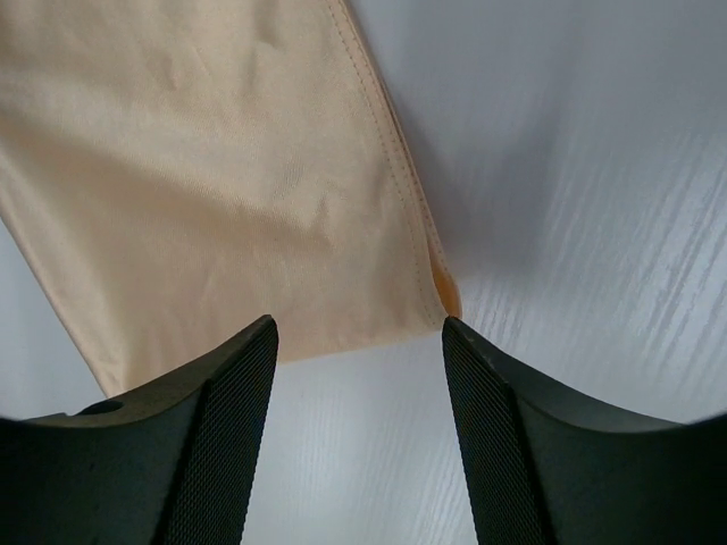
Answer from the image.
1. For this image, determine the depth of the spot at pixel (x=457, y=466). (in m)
0.210 m
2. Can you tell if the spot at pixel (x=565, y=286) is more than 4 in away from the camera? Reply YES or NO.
YES
